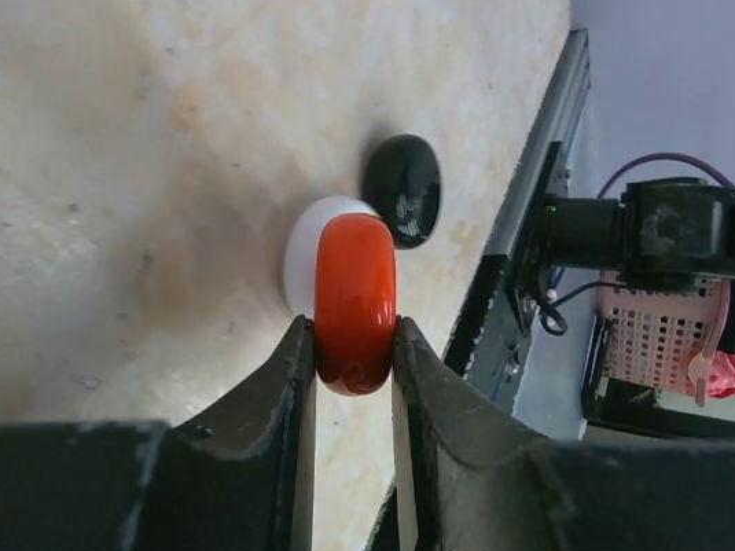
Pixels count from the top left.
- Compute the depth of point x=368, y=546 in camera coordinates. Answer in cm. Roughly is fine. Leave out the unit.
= 26
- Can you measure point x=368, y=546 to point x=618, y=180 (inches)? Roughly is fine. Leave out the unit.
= 26
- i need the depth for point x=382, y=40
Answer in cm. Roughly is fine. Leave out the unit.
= 23
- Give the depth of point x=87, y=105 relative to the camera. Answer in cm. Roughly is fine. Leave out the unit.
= 12
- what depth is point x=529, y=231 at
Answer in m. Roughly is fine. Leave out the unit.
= 0.44
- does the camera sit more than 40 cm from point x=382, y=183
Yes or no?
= no
